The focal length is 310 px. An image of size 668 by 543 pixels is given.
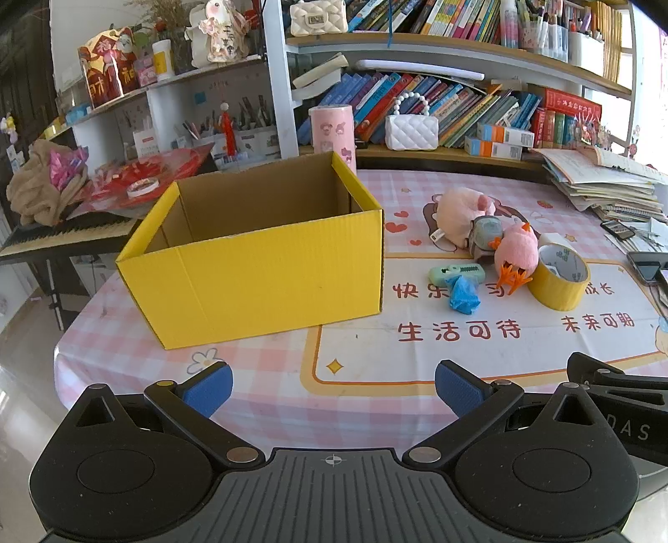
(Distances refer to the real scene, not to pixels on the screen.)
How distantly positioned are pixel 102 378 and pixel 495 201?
0.705 m

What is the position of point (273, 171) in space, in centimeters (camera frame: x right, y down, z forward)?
(-8.6, -16.3, 40.9)

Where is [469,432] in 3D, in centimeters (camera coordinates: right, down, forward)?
(3.3, 3.6, 6.6)

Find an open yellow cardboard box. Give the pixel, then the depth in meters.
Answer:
(259, 267), 0.257 meters

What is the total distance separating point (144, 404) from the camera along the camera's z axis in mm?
81

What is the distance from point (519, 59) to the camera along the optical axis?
1.697 feet

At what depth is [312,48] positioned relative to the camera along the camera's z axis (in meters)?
0.614

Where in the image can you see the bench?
[376, 359]

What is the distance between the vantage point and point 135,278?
0.236 m

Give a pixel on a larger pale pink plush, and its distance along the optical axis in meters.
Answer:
(459, 211), 0.380 meters

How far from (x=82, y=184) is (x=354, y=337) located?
3.420ft

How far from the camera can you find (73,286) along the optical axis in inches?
55.00

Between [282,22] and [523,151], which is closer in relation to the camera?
[282,22]

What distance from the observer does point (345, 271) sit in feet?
0.915

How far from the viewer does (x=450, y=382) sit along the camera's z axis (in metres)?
0.117

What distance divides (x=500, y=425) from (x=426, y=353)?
0.693 ft

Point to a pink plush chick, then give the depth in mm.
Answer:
[516, 253], 306 mm

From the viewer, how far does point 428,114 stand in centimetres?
62.9

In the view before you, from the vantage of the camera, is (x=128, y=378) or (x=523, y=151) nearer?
(x=128, y=378)

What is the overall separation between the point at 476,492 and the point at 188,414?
73 millimetres

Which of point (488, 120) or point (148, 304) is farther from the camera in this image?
point (488, 120)
